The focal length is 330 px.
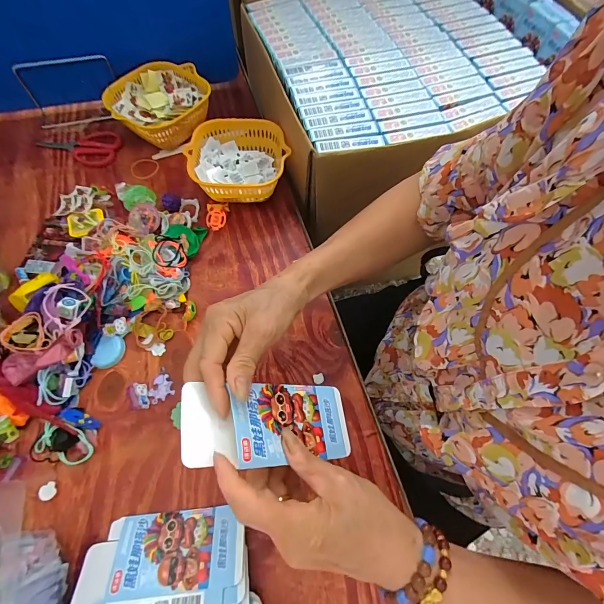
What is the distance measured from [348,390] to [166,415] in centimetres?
21.2

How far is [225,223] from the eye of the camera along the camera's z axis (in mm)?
494

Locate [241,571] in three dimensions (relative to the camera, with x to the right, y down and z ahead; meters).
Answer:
(-0.055, 0.244, 0.303)

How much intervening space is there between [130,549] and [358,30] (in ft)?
2.386

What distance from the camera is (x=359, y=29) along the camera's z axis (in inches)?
20.29

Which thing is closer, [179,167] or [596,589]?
[596,589]

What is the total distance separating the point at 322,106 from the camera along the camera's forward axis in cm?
45.3

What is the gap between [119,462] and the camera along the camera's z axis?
35.7cm

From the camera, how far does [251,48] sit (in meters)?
0.491

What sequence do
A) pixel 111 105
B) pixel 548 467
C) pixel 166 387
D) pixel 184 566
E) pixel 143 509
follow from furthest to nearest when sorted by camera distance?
pixel 111 105
pixel 166 387
pixel 143 509
pixel 184 566
pixel 548 467

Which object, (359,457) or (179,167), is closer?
(359,457)

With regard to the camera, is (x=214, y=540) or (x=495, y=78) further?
(x=495, y=78)

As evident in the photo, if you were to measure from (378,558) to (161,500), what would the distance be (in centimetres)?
23.4

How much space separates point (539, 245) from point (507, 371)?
3.45 inches

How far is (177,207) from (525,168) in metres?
0.442

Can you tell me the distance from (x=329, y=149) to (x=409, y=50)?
0.237 m

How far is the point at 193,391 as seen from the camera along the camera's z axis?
26.7 cm

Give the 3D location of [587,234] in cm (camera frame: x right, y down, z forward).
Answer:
(15.4, -3.7, 18.0)

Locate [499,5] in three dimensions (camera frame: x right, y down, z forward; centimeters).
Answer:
(37.0, -55.5, 62.4)

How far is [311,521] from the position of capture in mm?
212

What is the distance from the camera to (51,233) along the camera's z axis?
48.7cm

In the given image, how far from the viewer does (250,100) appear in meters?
0.680

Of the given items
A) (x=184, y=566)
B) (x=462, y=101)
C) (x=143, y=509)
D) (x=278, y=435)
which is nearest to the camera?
(x=278, y=435)
